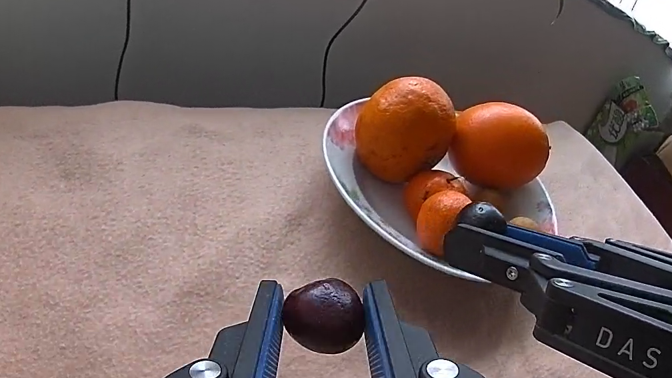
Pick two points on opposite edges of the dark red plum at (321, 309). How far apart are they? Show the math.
Physical span ≈ 2.2 cm
Opposite edges: (312, 282), (336, 354)
Apparent span = √((336 − 312)² + (354 − 282)²) = 76 px
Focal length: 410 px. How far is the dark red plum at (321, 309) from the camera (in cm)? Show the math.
Distance = focal length × physical span ÷ apparent span = 410 × 2.2 ÷ 76 = 11.9 cm
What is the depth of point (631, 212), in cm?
37.6
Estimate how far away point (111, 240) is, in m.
0.198
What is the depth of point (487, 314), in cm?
22.7
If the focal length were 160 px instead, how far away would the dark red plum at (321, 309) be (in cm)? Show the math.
Distance = focal length × physical span ÷ apparent span = 160 × 2.2 ÷ 76 = 4.6 cm
